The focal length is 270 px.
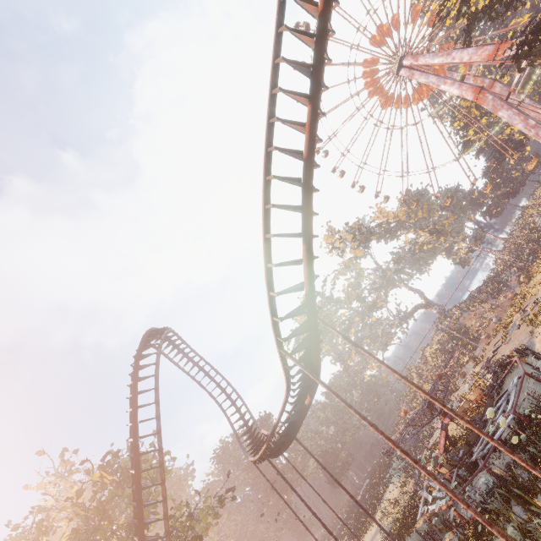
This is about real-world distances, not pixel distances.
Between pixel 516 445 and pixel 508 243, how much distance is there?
67.4 meters

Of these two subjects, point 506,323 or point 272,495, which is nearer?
point 506,323

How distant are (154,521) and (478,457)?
1853cm

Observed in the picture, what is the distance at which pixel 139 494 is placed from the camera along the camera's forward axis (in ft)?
52.1

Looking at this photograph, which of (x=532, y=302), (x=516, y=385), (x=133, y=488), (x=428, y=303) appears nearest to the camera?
(x=516, y=385)

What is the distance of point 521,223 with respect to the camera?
58625 mm

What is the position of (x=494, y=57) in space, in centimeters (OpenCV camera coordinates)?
(2606, -2478, 3153)

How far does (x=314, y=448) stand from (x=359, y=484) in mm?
12549

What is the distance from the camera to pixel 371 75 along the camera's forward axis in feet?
143

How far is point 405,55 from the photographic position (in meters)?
39.1

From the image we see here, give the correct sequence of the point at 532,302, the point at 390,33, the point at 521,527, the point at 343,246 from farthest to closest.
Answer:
the point at 343,246 → the point at 390,33 → the point at 532,302 → the point at 521,527

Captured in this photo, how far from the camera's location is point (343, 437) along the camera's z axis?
68.3 meters

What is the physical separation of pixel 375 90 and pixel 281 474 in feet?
174

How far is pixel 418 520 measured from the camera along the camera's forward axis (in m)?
16.7

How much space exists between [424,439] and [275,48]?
4253 cm

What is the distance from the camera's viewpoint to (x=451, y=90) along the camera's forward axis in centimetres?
3594

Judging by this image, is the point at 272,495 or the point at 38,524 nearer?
the point at 38,524

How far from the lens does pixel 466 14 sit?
77.7 feet

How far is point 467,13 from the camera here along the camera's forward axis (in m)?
22.9

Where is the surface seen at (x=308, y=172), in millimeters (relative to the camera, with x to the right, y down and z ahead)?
(1231, -3223, 8852)

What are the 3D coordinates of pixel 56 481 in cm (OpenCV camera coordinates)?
(-1666, 1640, 2103)

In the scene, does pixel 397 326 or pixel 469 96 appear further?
pixel 397 326

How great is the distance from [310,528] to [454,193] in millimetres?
88852
